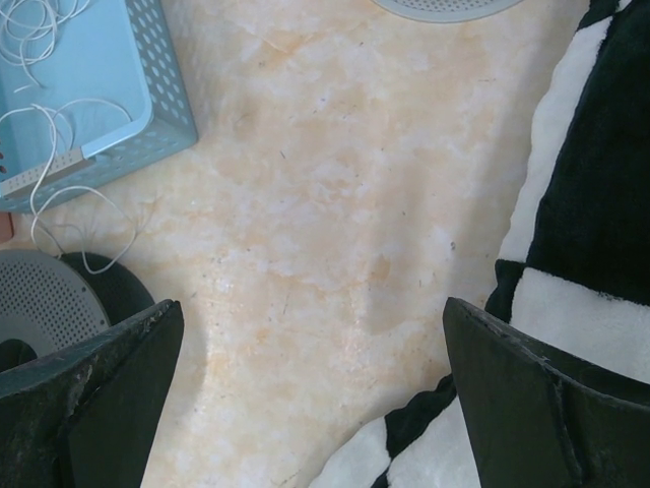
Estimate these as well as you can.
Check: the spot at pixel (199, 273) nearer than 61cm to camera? Yes.
